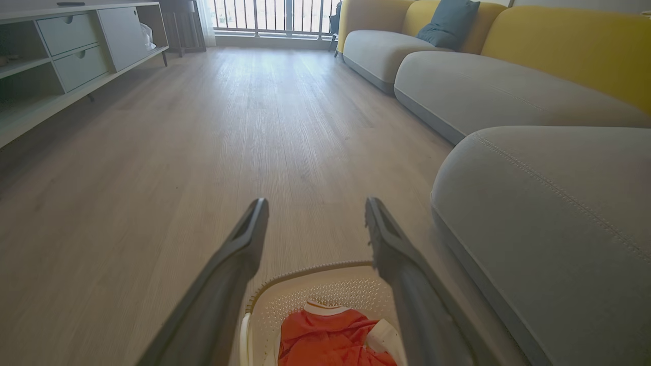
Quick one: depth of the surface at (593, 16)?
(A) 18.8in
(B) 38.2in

(B)

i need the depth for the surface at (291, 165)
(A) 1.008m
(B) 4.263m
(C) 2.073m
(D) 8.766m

(A)

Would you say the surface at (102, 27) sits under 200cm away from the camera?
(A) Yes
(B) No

(A)

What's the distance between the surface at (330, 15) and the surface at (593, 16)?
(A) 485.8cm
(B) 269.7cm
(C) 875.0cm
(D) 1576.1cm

(B)

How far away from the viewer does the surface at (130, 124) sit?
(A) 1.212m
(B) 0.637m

(A)

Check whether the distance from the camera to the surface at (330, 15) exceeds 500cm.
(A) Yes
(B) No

(B)

